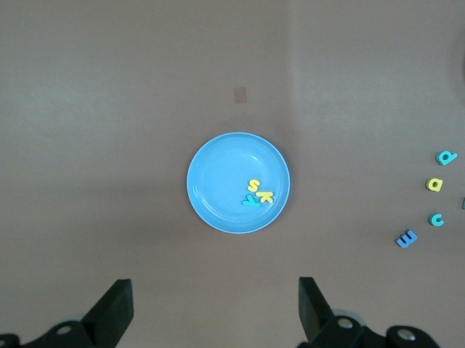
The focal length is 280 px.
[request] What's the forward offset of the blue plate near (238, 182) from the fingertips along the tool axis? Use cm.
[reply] 40 centimeters.
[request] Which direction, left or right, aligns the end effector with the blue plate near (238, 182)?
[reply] Right.
